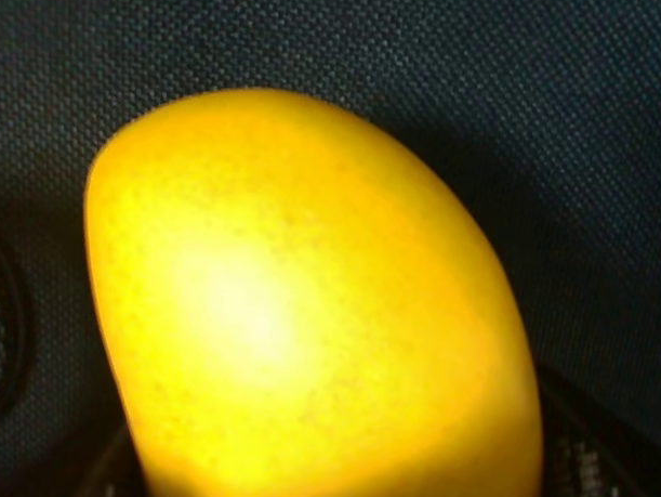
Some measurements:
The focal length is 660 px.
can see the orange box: Nope
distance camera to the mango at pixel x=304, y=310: 3.1 inches
